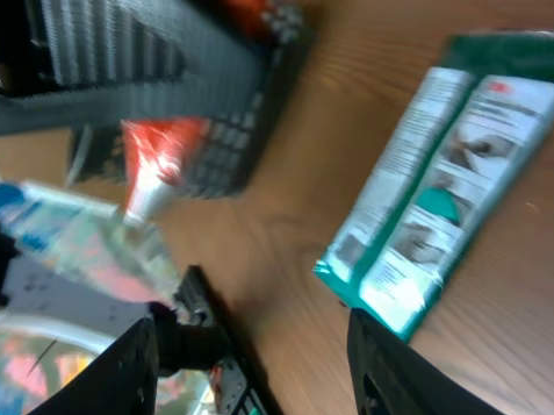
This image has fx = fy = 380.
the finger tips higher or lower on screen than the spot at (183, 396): higher
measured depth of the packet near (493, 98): 32.7 centimetres
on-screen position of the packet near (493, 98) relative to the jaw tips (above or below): above
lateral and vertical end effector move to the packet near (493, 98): right by 21.7 centimetres and up by 2.2 centimetres
